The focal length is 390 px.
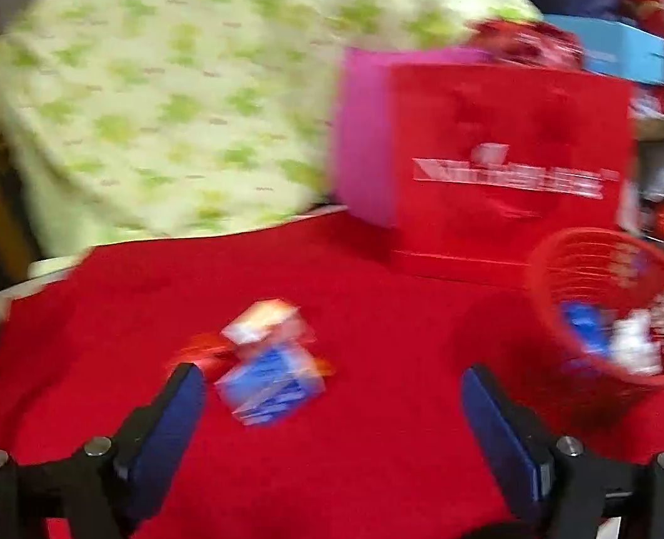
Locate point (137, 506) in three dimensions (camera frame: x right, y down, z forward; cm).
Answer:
(-4.2, 5.2, 6.4)

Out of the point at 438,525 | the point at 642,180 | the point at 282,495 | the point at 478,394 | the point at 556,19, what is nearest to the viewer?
the point at 478,394

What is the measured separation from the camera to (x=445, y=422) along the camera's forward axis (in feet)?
1.307

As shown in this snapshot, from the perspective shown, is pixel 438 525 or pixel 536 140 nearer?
pixel 438 525

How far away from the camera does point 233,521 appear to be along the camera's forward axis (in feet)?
1.086

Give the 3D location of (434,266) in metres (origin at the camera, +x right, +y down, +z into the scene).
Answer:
(0.165, -0.005, 0.606)

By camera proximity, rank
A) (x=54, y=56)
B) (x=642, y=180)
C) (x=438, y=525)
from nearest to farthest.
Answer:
(x=438, y=525) → (x=54, y=56) → (x=642, y=180)

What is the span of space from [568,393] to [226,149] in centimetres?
102.1

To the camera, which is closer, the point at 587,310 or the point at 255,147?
the point at 587,310

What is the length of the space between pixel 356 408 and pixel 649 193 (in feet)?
4.023

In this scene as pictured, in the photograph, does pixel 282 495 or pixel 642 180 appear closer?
pixel 282 495

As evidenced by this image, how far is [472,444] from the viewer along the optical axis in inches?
14.41

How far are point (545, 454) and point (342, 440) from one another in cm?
36.9

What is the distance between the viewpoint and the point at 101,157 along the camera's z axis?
909 mm

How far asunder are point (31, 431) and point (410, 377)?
2.010ft

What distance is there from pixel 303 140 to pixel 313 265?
1.677 ft

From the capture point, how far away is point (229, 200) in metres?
1.007

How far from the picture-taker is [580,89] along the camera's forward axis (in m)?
0.375

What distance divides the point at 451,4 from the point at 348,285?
60.1cm

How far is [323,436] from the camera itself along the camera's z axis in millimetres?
412

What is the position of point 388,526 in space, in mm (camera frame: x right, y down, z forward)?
(55, 248, 307)

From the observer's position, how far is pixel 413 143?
523mm

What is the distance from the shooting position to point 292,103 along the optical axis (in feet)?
3.366
